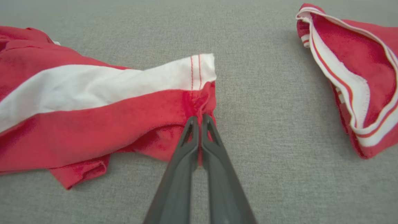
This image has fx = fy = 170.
Q1. Any idea how far the garment at (x=76, y=97) is from pixel (x=116, y=207) in inches? Number only.
A1. 3.6

Q2. Please report the distance between the lens and the garment at (x=76, y=97). In inches, please. Number only.
A2. 4.8

Q3. What is the direct line distance between pixel (x=28, y=175) and pixel (x=235, y=21) in inches? Number only.
A3. 12.3

Q4. Is pixel (x=230, y=74) less than 4.5 inches from the camera? Return a boolean.
A4. False

Q5. How far into the scene is pixel (x=116, y=207), counting from the camera in inches? Number only.
A5. 5.3

Q6. camera-to-pixel (x=235, y=21) minus camera-to-pixel (x=341, y=66) in inches? Number only.
A6. 3.3

Q7. Which of these is closer to the viewer: pixel (x=158, y=73) or pixel (x=28, y=175)?
A7. pixel (x=158, y=73)

Q8. How far from the camera would you say pixel (x=342, y=111) is in inches? Number only.
A8. 6.2

